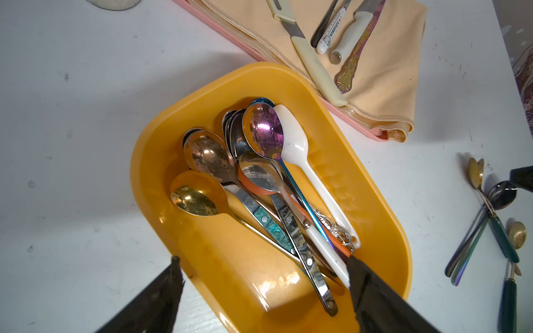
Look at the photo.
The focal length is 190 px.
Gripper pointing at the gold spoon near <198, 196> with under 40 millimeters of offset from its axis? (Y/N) N
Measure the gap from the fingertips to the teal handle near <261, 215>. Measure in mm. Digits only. 101
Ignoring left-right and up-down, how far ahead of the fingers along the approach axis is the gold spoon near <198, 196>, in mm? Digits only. 71
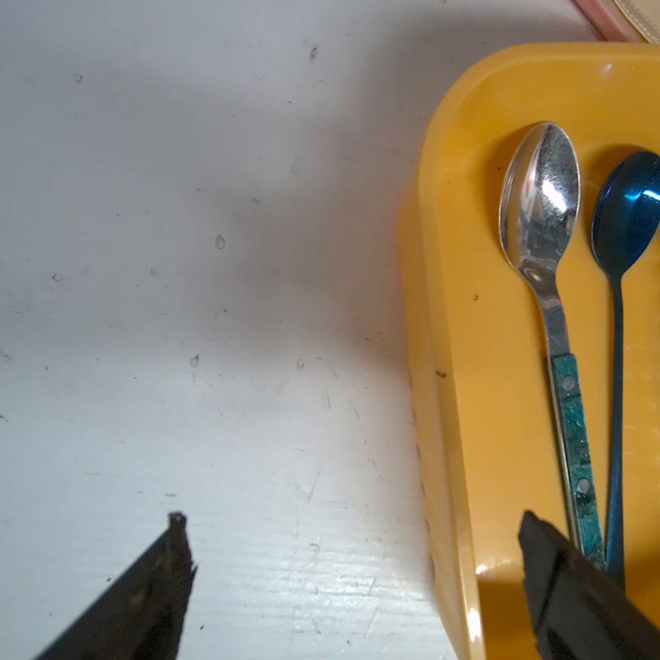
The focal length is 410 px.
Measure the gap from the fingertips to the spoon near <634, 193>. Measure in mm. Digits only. 193
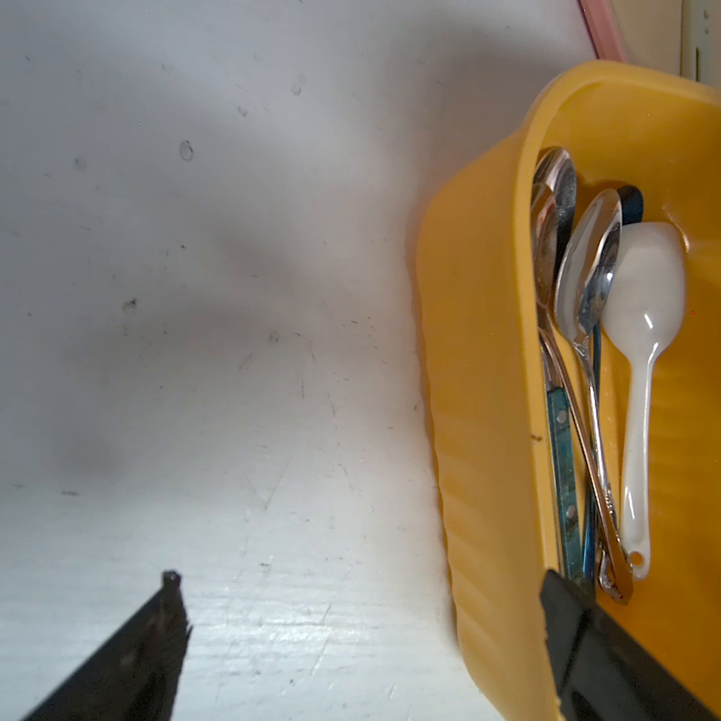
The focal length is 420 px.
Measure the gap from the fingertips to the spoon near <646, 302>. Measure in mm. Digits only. 194
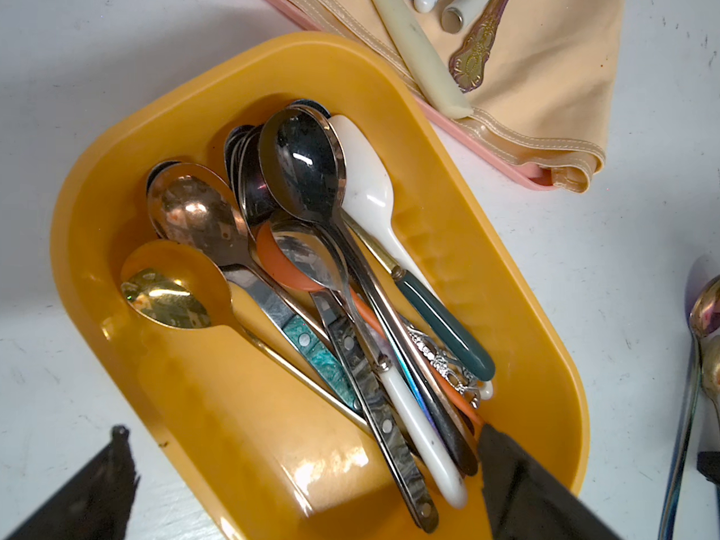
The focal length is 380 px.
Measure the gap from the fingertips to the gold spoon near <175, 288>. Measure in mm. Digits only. 100
